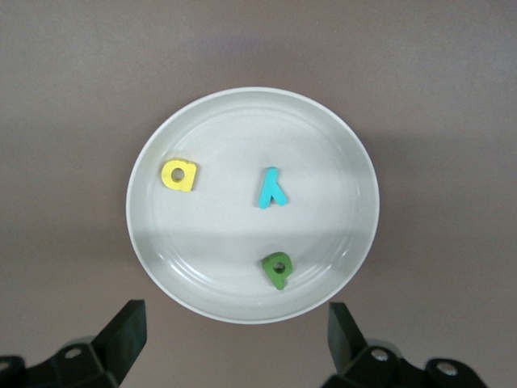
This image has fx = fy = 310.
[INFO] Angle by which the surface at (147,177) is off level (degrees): 46 deg
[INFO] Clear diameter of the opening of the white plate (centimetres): 19.1 cm
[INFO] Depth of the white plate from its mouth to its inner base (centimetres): 2.2 cm
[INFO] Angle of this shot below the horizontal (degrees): 73 deg
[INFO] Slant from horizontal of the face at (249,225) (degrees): 1 deg
